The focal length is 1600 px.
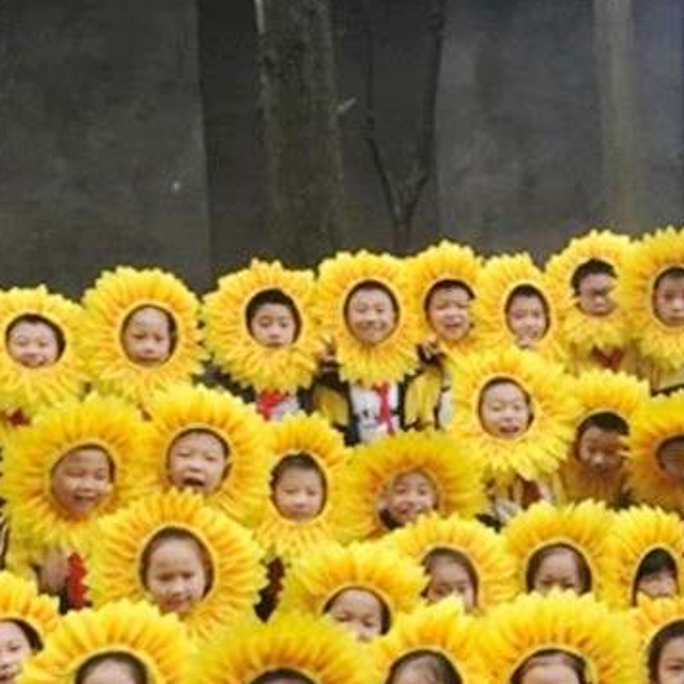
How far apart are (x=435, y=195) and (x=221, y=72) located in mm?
1573

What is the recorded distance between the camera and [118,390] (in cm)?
546

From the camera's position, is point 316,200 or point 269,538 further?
point 316,200

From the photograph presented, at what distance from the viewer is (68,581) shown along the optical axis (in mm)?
4879

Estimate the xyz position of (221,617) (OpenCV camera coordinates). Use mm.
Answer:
(-332, 761, 4368)

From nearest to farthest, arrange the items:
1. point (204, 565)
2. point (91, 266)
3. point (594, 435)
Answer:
point (204, 565) → point (594, 435) → point (91, 266)

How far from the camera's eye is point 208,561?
4.40 meters

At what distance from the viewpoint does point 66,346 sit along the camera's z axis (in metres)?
5.53

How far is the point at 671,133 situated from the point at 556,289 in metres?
5.37

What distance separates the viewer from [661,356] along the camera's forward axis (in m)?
5.67

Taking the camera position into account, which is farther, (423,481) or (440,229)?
(440,229)

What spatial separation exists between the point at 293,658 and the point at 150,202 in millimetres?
6437

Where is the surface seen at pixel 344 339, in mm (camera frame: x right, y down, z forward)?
(10, -8, 5743)

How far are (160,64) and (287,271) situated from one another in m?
4.05

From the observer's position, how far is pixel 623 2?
7.87 meters

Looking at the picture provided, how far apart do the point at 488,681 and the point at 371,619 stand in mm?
547

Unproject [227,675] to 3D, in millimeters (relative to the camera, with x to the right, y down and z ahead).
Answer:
(-253, 737, 3487)

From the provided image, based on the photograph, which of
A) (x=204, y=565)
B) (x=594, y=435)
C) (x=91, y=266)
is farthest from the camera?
(x=91, y=266)

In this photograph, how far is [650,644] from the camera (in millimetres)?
3800

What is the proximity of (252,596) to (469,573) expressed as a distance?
617 millimetres

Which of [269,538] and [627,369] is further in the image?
[627,369]

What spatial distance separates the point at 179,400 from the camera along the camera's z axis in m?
5.04

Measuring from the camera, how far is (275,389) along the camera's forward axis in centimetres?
565
